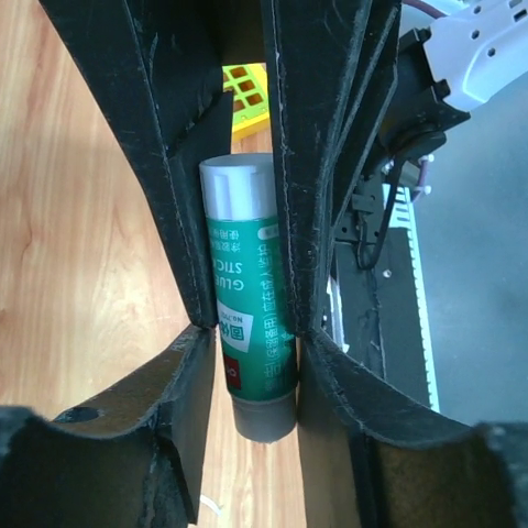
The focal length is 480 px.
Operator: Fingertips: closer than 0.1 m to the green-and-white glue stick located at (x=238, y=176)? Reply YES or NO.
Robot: YES
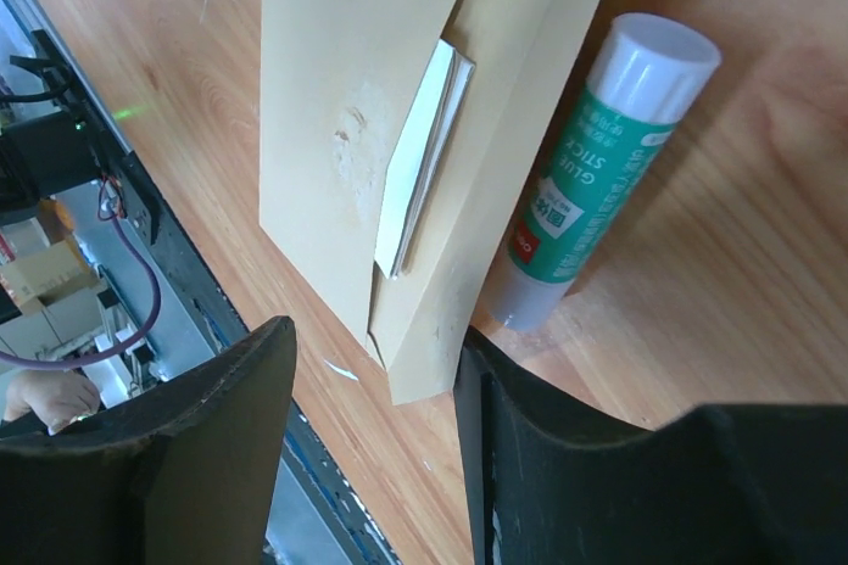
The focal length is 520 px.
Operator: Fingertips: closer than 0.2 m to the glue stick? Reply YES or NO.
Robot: YES
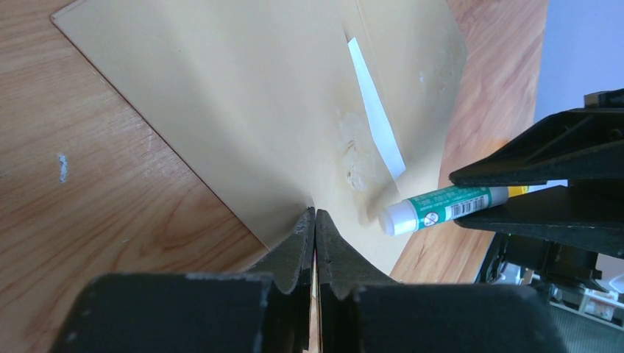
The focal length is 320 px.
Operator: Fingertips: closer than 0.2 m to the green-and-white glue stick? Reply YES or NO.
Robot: YES
